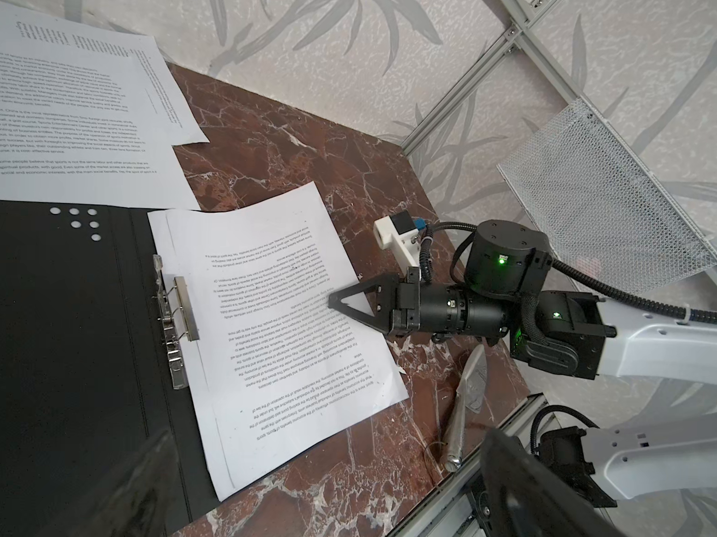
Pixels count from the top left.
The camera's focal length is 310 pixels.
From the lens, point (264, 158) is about 53 centimetres away.
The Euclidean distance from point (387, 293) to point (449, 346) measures 32 centimetres.
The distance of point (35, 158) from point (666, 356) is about 64 centimetres.
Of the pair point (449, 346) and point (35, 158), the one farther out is point (449, 346).
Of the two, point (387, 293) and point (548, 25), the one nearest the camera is point (387, 293).
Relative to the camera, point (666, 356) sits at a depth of 31 centimetres.
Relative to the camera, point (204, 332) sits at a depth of 32 centimetres.
